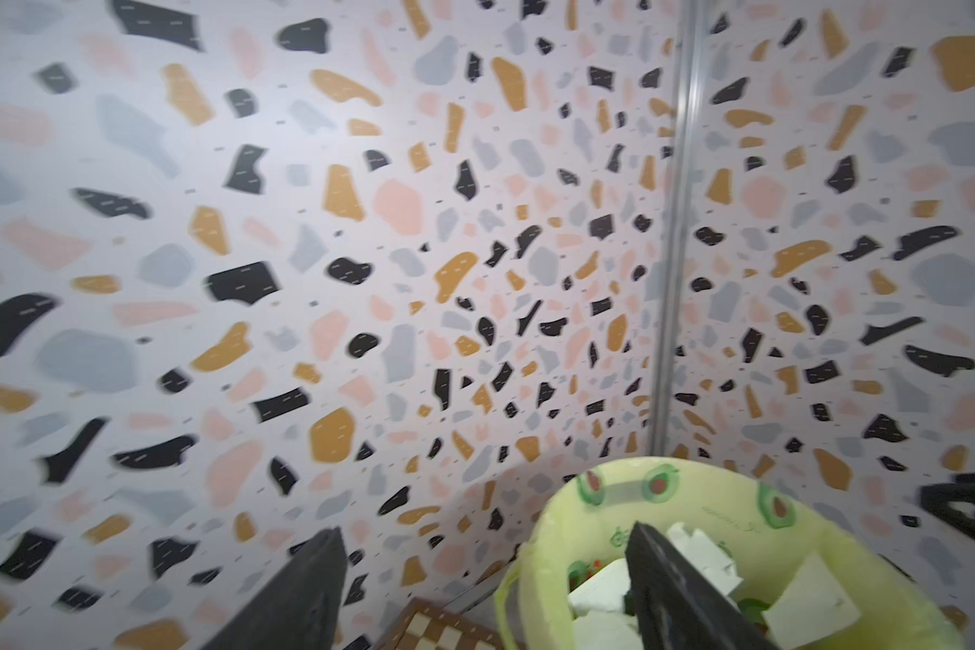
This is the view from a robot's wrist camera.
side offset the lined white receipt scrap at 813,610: 26.6cm right.
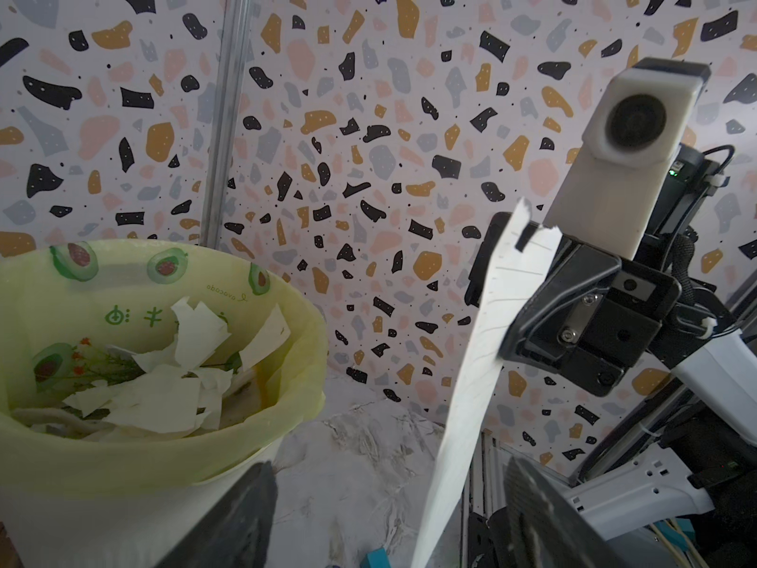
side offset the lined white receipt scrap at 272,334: 13.8cm left.
